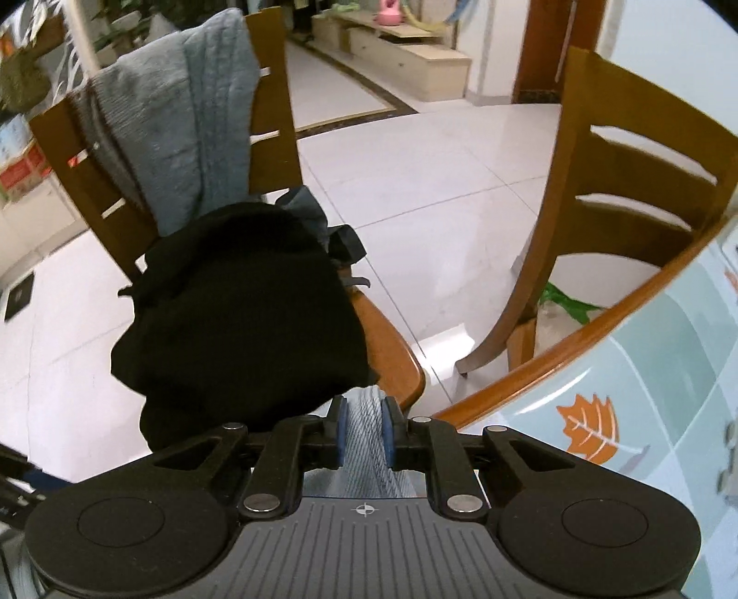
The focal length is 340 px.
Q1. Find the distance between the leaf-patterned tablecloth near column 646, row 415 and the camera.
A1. about 17.4 centimetres

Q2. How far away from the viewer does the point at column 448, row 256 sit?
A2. about 123.6 centimetres

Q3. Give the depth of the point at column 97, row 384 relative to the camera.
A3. about 100.8 centimetres

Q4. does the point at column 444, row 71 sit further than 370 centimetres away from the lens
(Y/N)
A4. N

